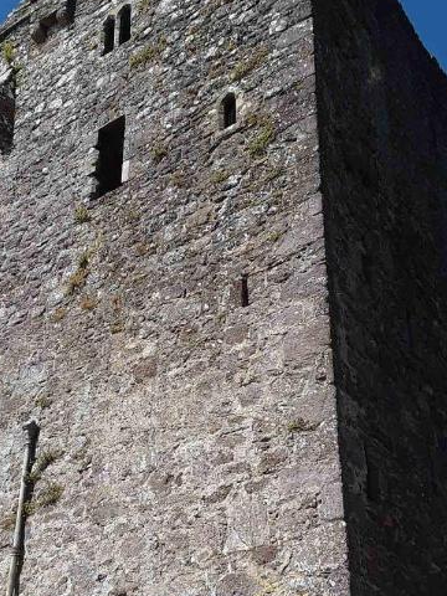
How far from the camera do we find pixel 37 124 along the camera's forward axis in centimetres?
1291

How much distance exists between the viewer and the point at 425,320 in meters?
10.8

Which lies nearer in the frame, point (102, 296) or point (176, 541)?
point (176, 541)

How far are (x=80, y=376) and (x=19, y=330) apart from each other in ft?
4.49

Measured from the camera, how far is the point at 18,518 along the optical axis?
9.28m

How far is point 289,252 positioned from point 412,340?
1975 millimetres

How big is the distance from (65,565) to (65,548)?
6.7 inches

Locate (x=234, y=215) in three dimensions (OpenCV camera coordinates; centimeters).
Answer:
(10, -80, 968)

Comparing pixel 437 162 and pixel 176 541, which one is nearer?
pixel 176 541

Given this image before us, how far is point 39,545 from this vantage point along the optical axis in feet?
29.6

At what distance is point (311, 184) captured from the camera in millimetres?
9292

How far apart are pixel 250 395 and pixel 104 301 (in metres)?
2.48

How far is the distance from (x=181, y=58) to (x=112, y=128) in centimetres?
116

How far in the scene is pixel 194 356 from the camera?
9053mm

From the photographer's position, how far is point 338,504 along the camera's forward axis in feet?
24.5

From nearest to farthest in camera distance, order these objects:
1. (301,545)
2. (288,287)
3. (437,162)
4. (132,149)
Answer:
(301,545), (288,287), (132,149), (437,162)

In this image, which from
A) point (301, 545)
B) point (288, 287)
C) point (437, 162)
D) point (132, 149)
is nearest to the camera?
point (301, 545)

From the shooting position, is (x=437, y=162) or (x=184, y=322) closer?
(x=184, y=322)

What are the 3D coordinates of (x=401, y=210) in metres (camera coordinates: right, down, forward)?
(2.00, -0.97, 11.26)

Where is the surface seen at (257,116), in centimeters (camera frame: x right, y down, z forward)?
(34, -185, 1025)

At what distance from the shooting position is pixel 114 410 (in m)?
9.34

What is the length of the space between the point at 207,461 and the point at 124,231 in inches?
128

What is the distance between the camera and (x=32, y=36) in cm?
1398
